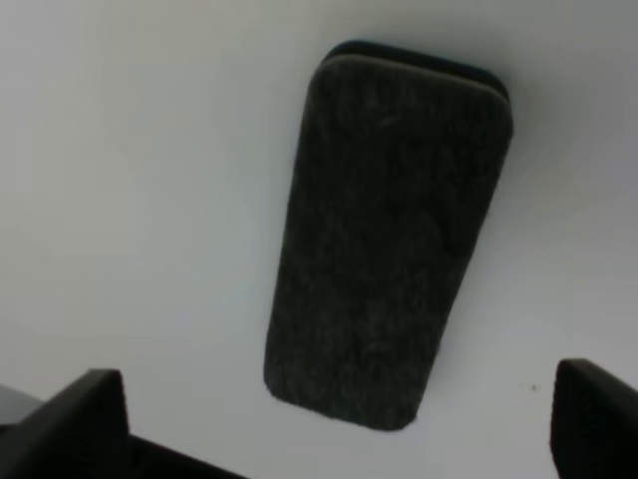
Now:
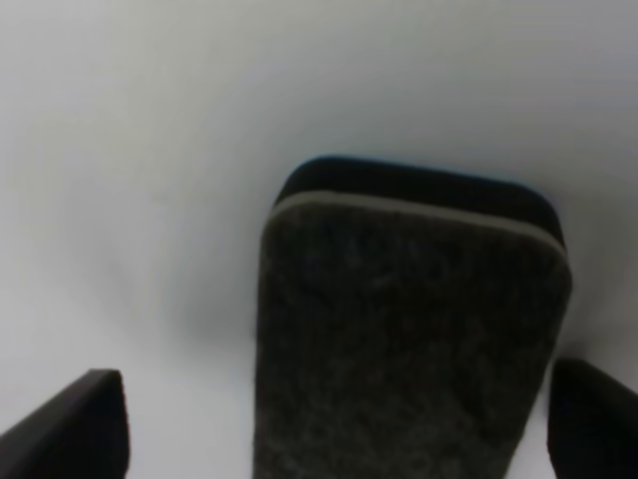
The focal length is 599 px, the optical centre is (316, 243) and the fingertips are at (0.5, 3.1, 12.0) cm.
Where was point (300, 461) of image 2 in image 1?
[313, 276]
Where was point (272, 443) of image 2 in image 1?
[294, 259]
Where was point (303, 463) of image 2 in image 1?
[315, 278]
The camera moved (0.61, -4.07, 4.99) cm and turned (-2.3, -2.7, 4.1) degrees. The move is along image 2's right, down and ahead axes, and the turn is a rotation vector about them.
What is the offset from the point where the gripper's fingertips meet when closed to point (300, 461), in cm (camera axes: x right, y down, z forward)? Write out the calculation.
In image 1: (313, 276)
Lens distortion: small
Without the rotation = (313, 276) rotated by (2.3, 2.7, -4.1) degrees = (343, 251)
Shift in y = 251 - 461 = -210 px
Pixels from centre = 251 - 243 = 8 px
Depth = (focal length * move down - pixels from centre * move ahead) / shift = (599 * (-4.07) - 8 * 4.99) / (-210) = (-2437.93 - 39.92) / (-210) = -2477.85 / (-210) = 11.8 cm
Right of the camera = (x - centre x) * depth / focal length = (300 - 316) * 11.8 / 599 = -0.3 cm
Down from the camera = (y - centre y) * depth / focal length = (461 - 243) * 11.8 / 599 = 4.3 cm
From the fingertips = (right, down, depth) - fingertips = (-0.3, 4.3, 11.8) - (0.5, 3.1, 12.0) = (-0.8, 1.2, -0.2) cm
Between the fingers? maybe
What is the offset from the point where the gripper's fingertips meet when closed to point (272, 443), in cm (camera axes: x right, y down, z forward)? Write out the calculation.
In image 1: (294, 259)
Lens distortion: small
Without the rotation = (294, 259) rotated by (2.3, 2.7, -4.1) degrees = (323, 235)
Shift in y = 235 - 443 = -208 px
Pixels from centre = 235 - 243 = -8 px
Depth = (focal length * move down - pixels from centre * move ahead) / shift = (599 * (-4.07) - (-8) * 4.99) / (-208) = (-2437.93 - (-39.92)) / (-208) = -2398.01 / (-208) = 11.5 cm
Right of the camera = (x - centre x) * depth / focal length = (272 - 316) * 11.5 / 599 = -0.8 cm
Down from the camera = (y - centre y) * depth / focal length = (443 - 243) * 11.5 / 599 = 3.8 cm
From the fingertips = (right, down, depth) - fingertips = (-0.8, 3.8, 11.5) - (0.5, 3.1, 12.0) = (-1.3, 0.7, -0.5) cm
Between the fingers? yes
